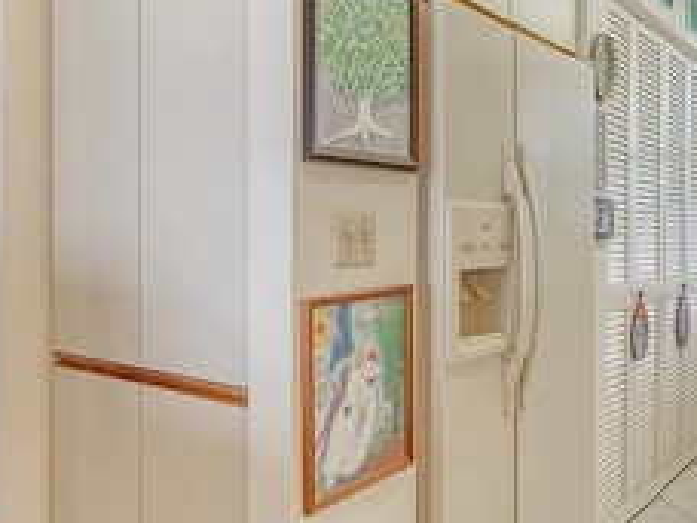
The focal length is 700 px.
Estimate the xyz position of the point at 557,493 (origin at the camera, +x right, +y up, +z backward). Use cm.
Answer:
(68, -72, -216)

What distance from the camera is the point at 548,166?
2.01 meters

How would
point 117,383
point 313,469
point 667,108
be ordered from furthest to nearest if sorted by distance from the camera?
1. point 667,108
2. point 117,383
3. point 313,469

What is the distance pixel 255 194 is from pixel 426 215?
430 millimetres

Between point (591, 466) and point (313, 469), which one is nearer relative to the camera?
point (313, 469)

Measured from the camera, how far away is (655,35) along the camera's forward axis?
10.3 feet

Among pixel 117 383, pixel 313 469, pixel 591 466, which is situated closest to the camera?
pixel 313 469

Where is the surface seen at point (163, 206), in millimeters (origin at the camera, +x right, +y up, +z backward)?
(-423, 143, -1787)

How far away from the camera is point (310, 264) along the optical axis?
1450 millimetres

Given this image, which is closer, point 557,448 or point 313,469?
point 313,469

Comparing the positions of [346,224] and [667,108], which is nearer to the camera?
[346,224]

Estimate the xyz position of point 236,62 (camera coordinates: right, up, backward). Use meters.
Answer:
(-0.23, 0.45, -1.58)

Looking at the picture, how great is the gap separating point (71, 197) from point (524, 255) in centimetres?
126

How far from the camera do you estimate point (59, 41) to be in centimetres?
208

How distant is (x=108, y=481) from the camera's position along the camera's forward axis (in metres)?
1.98

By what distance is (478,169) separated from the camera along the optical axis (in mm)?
1757

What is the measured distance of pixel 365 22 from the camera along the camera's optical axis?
151 centimetres

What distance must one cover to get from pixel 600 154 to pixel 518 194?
3.08 feet

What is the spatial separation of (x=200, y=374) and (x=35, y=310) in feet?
2.27

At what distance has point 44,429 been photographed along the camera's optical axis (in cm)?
216

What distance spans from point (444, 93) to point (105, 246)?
3.23ft

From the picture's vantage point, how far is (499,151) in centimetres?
182

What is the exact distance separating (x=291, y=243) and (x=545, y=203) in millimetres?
917
